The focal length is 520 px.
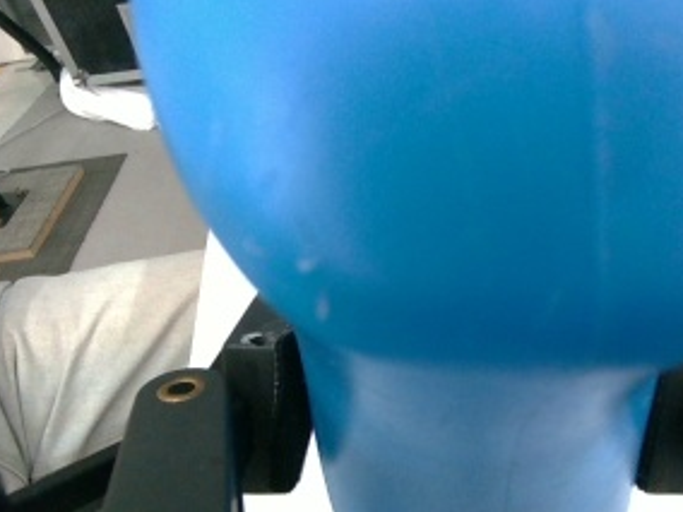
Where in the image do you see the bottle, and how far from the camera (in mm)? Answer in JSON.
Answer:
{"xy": [515, 159], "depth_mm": 38}

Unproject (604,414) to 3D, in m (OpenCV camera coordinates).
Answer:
(0.031, 0.019, 0.058)

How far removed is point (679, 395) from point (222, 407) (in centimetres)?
6.4

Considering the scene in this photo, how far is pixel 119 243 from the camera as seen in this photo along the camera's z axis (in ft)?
4.556

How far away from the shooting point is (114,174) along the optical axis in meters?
1.649

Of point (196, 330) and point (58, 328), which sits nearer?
point (196, 330)

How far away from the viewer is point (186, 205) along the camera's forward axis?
4.831 ft

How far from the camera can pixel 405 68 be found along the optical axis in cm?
3.7

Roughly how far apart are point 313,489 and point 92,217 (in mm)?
1485

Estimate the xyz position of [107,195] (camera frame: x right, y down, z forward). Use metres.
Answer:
(-0.656, -0.169, 1.563)

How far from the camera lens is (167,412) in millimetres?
69

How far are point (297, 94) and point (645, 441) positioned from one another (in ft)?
0.234

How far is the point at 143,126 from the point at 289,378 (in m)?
1.953

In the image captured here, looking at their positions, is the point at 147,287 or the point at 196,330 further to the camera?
the point at 147,287

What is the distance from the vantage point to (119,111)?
6.181 feet

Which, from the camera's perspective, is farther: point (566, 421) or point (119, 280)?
point (119, 280)

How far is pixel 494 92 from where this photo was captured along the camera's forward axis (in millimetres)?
37

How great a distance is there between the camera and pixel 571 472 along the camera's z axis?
0.211 ft
